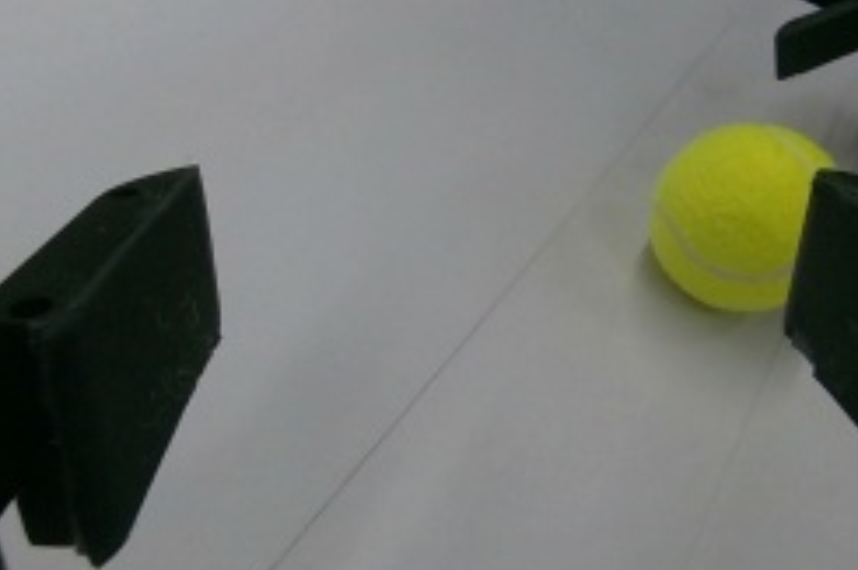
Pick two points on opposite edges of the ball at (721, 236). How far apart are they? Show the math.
Actual size ≈ 6.4 cm
Opposite edges: (699, 303), (760, 125)
Size in pixels = √((760 − 699)² + (303 − 125)²) = 188 px
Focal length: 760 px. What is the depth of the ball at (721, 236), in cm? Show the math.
Distance from the camera = focal length × actual size / size in pixels = 760 × 6.4 / 188 = 25.9 cm
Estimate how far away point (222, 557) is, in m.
0.194
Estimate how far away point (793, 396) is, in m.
0.268
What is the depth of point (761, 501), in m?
0.237
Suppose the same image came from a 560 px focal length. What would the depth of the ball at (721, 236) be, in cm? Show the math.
Distance from the camera = focal length × actual size / size in pixels = 560 × 6.4 / 188 = 19.1 cm
